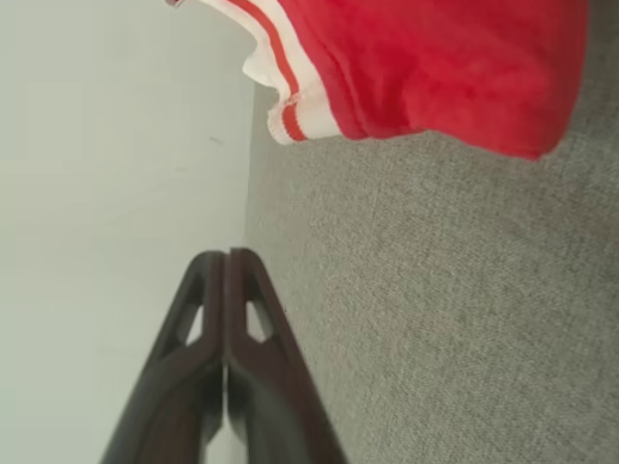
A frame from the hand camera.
Report the depth value at point (441, 422). No need to be exact.
Answer: 18 centimeters
camera to point (441, 279) distance pls
No need to be exact.
Answer: 18 centimeters
distance camera point (23, 109)
No need to be exact.
Answer: 48 centimeters
depth from camera for point (323, 242)
No need to be exact.
Answer: 26 centimeters
Along the viewing direction, how far away is point (495, 364)? No need to be exact.
Answer: 16 centimeters
Depth reading at point (613, 258)? No need to be exact.
Answer: 13 centimeters
Could you estimate how far point (606, 73) is from the camera? No need to be exact.
Answer: 14 centimeters
